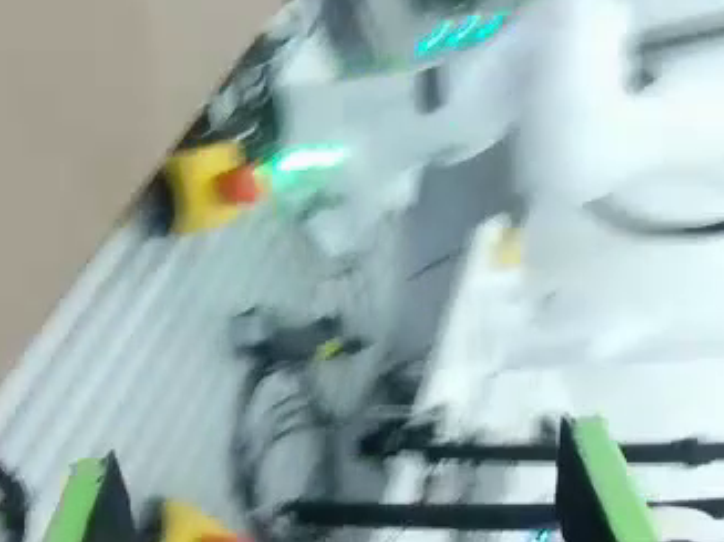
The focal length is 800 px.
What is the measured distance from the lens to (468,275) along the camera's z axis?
119.8cm

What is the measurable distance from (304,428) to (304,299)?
0.16 m

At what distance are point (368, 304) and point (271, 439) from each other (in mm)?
285

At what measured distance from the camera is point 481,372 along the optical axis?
1.19 metres

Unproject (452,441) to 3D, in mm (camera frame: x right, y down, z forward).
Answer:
(123, 231, 1061)

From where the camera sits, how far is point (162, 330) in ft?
2.52

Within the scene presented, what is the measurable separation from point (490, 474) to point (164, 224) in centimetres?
67.8

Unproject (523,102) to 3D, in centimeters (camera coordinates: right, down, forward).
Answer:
(16.2, -16.6, 77.3)

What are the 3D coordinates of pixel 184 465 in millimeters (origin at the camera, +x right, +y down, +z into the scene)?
(-178, 199, 783)

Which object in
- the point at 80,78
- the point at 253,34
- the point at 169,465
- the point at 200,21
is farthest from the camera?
the point at 169,465

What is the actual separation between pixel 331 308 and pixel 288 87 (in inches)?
11.37

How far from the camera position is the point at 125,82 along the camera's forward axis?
54.3 centimetres

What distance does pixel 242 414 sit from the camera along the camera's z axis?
87.0 cm

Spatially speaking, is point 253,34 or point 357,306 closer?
point 253,34

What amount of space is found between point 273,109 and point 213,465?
15.88 inches

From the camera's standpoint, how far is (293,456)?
0.94m

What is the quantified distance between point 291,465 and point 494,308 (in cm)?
45.9

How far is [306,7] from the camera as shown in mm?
980

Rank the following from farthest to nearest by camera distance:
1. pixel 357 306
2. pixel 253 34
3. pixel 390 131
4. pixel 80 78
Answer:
pixel 357 306 → pixel 390 131 → pixel 253 34 → pixel 80 78

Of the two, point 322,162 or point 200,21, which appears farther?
point 322,162

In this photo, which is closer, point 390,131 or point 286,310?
point 390,131

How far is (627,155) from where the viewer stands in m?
0.74

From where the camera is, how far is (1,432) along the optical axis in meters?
0.59
